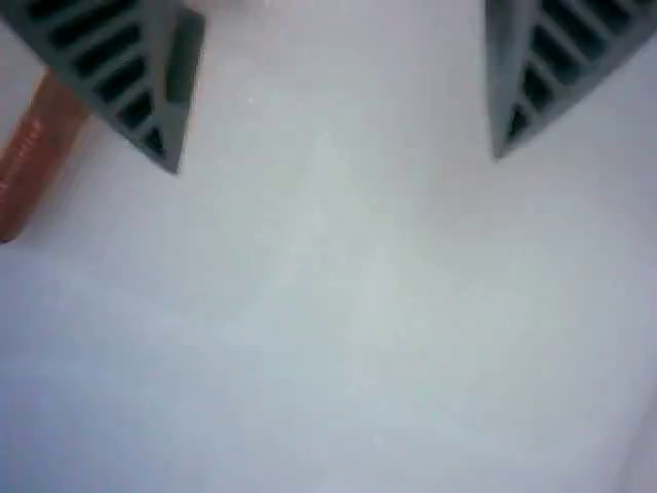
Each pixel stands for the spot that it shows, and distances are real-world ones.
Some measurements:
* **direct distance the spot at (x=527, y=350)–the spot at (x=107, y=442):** 0.16 metres
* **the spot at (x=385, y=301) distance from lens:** 0.17 metres
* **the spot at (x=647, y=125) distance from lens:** 0.18 metres
